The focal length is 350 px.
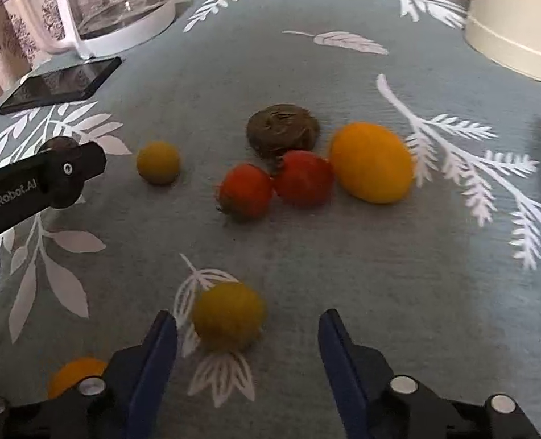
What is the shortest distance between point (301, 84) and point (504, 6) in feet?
0.719

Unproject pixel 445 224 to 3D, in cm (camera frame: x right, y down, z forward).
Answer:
(8.7, 0.2, 15.9)

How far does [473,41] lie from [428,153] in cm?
20.9

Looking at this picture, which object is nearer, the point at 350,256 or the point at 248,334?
the point at 248,334

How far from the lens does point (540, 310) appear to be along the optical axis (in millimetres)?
122

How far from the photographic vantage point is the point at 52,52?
343 mm

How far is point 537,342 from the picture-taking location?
0.114m

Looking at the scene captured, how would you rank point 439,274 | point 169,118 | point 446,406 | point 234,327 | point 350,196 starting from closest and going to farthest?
point 446,406 → point 234,327 → point 439,274 → point 350,196 → point 169,118

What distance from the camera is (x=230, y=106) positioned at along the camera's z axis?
24.4cm

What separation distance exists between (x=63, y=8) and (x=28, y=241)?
0.327 m

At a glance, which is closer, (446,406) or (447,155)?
(446,406)

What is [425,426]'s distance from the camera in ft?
0.195

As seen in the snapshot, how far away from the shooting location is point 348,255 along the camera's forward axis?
0.157 meters

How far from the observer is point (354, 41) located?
0.288 metres

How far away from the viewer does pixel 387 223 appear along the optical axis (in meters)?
0.165

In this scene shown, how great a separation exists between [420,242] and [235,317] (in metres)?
0.093

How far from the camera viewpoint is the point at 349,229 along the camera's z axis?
6.54 inches

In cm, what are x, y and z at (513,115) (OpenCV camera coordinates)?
(18.3, -7.8, 20.8)

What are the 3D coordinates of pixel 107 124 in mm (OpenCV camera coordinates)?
(-132, -79, 257)

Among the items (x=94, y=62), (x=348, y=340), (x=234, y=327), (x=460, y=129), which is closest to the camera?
(x=348, y=340)

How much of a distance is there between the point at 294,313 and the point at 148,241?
3.39 inches

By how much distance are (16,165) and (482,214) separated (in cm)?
20.6

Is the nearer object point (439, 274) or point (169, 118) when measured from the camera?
point (439, 274)
